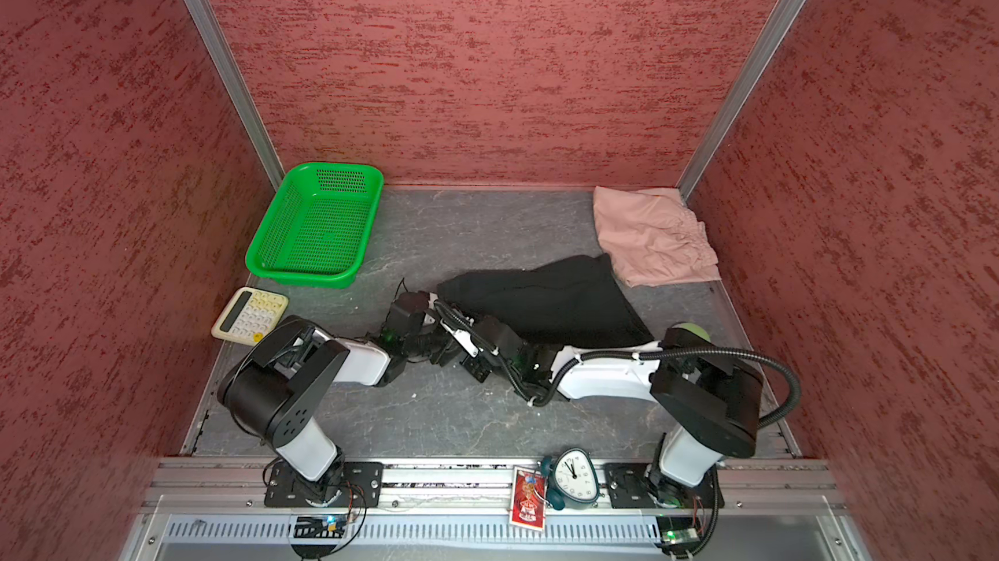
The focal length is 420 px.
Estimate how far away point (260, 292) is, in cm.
98.8
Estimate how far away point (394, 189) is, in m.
1.240
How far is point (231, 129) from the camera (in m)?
1.007
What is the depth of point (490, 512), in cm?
73.5
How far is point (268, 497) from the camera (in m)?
0.737
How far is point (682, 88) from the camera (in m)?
1.019
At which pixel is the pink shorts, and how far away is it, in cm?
(654, 238), 107.1 cm
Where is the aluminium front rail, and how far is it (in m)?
(196, 487), 0.765 m
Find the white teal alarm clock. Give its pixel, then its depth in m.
(572, 483), 0.726 m
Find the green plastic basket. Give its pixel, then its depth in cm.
(317, 227), 113.6 cm
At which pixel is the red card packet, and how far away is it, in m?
(528, 489), 0.731 m
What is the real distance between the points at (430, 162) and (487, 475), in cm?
77.9
